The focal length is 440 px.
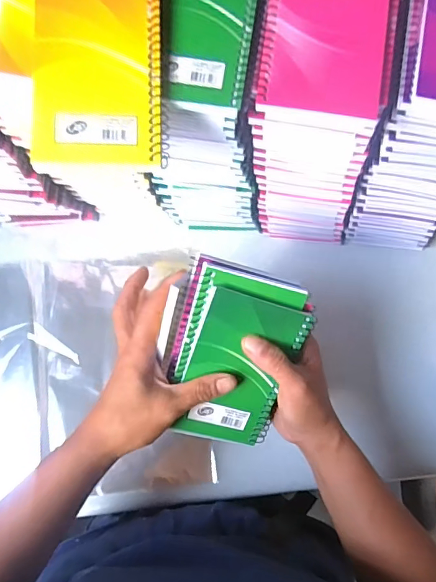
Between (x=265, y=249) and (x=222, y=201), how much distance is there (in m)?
0.084

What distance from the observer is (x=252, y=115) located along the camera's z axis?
1.159 ft

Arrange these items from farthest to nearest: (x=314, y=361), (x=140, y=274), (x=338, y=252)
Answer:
(x=338, y=252) > (x=140, y=274) > (x=314, y=361)

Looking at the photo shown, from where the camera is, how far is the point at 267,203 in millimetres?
462

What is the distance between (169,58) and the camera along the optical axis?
33.2cm

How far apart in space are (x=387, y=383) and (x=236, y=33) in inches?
13.68

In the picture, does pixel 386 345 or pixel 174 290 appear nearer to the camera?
pixel 174 290

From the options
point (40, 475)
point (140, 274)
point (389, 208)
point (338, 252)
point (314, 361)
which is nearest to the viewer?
point (40, 475)

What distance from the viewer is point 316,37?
0.327 m

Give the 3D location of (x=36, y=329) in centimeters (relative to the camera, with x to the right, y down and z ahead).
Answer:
(-19.5, 4.8, 48.7)

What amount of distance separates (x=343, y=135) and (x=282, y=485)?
315 millimetres

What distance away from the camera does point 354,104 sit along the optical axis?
0.314 m

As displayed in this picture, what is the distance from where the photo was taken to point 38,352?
480 millimetres

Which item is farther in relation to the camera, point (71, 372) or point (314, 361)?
point (71, 372)

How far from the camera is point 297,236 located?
1.656ft

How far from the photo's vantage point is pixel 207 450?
0.441 m

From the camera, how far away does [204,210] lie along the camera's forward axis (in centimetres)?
49.0

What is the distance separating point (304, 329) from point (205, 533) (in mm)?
196

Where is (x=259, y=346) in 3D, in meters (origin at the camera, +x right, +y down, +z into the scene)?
(0.032, 0.044, 0.327)

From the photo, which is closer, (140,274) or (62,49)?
(62,49)

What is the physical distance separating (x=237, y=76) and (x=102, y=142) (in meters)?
0.102

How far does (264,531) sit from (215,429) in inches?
4.30

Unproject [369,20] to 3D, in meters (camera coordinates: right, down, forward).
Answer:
(0.103, -0.176, 0.329)
